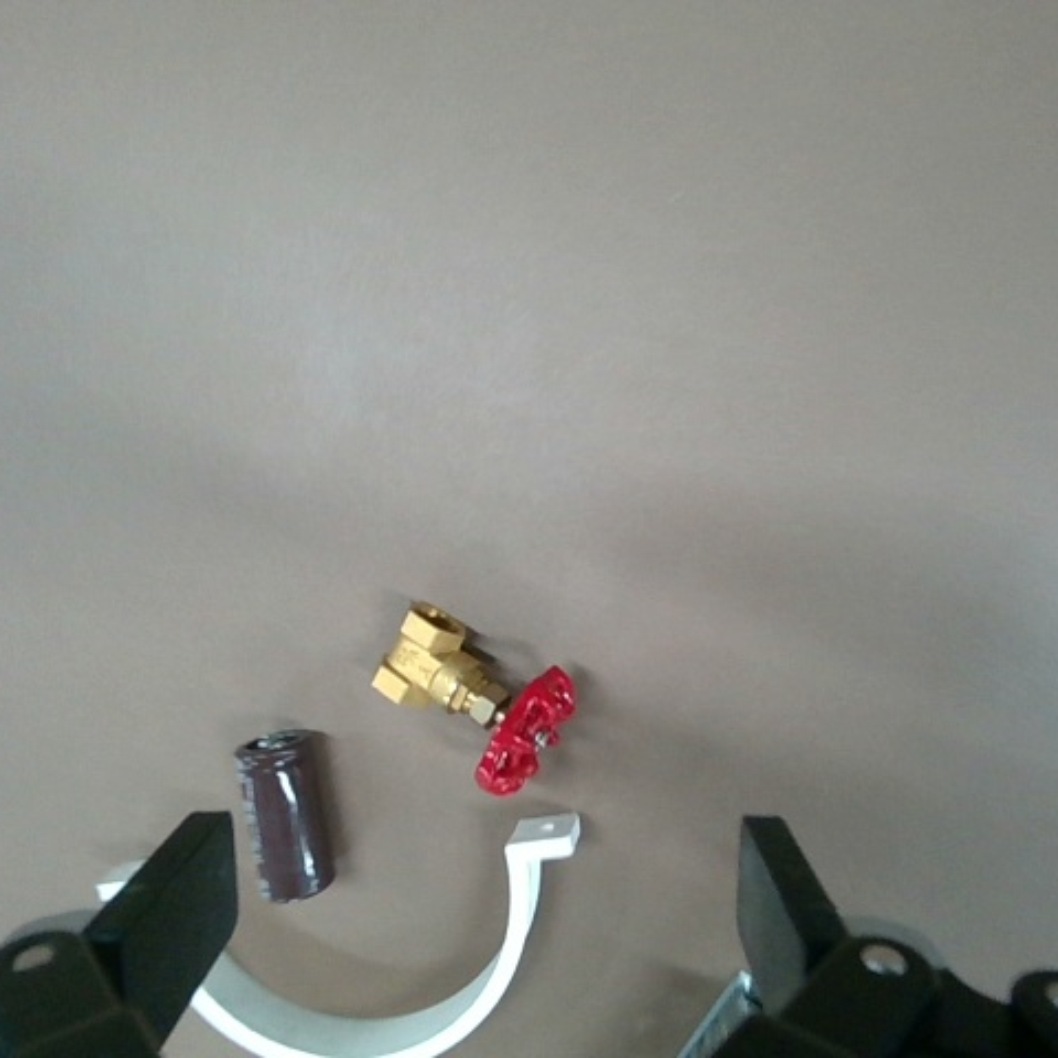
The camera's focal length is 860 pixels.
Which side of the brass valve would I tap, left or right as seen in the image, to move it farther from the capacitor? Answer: left
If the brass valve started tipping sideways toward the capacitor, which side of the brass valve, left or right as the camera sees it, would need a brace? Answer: left
